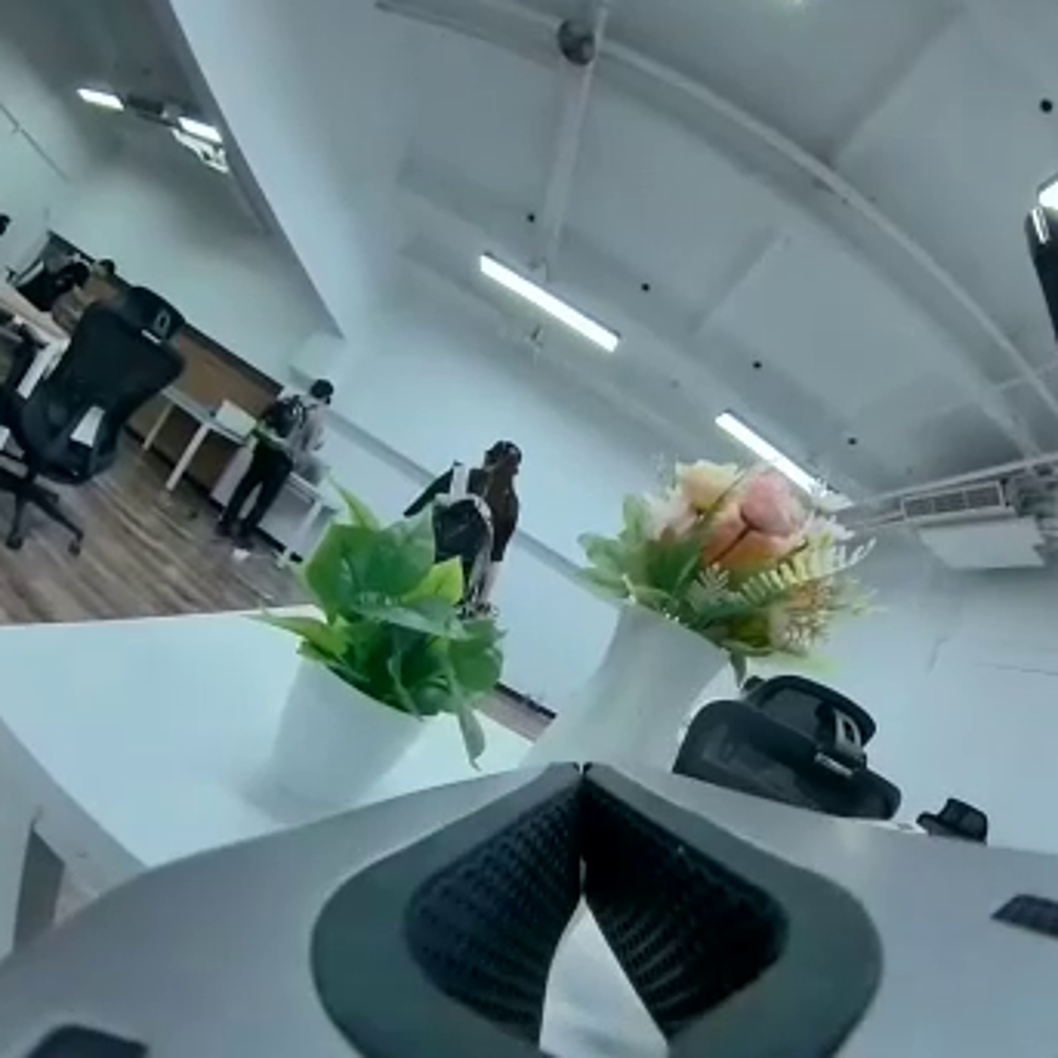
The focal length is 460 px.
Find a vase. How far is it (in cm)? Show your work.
Pixel: (624, 717)
Opposite edges: (587, 684), (679, 734)
Size in the image = √((679 - 587)² + (734 - 684)²) = 105 px
Real size ≈ 6.8 cm
Distance from the camera = focal length × real size / size in the image = 460 × 6.8 / 105 = 29.8 cm
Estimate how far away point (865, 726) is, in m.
0.858
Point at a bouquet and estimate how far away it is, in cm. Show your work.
Pixel: (729, 553)
Opposite edges: (689, 628), (779, 477)
Size in the image = √((779 - 689)² + (628 - 477)²) = 176 px
Real size ≈ 11.0 cm
Distance from the camera = focal length × real size / size in the image = 460 × 11.0 / 176 = 28.8 cm
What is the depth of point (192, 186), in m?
3.764
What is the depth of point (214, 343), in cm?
378.5
